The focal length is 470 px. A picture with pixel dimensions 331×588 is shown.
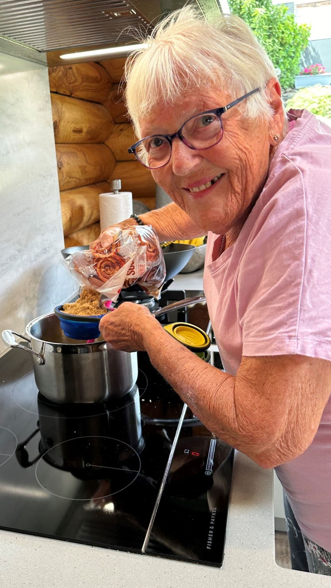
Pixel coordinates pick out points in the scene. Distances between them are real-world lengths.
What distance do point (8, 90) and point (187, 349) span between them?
99 centimetres

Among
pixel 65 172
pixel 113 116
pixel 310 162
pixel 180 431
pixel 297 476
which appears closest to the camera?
pixel 310 162

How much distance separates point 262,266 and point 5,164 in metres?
0.97

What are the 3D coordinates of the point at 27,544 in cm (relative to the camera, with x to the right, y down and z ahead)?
(-21, 39, 72)

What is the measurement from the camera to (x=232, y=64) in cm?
65

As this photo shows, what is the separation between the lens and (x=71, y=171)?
83.0 inches

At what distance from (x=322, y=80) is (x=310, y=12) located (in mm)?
330

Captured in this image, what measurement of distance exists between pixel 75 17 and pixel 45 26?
0.10m

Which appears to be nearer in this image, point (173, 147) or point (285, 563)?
point (173, 147)

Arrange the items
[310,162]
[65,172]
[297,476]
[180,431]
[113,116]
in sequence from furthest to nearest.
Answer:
[113,116], [65,172], [180,431], [297,476], [310,162]

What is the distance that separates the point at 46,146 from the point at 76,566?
1.28 m

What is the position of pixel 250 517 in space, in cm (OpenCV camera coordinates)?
(14, 37, 77)

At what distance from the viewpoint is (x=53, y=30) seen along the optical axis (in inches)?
46.1

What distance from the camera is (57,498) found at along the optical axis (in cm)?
82

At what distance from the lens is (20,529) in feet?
2.44

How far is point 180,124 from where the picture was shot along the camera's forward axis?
0.68 meters

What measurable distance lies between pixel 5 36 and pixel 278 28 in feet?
5.32

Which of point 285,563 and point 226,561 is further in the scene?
point 285,563

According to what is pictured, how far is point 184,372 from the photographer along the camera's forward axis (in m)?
0.73

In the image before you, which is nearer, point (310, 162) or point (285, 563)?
point (310, 162)

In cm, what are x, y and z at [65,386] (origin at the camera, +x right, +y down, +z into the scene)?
(-23, 22, 108)

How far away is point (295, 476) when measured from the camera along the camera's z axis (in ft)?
2.65

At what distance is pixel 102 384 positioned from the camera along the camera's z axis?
1.10 metres
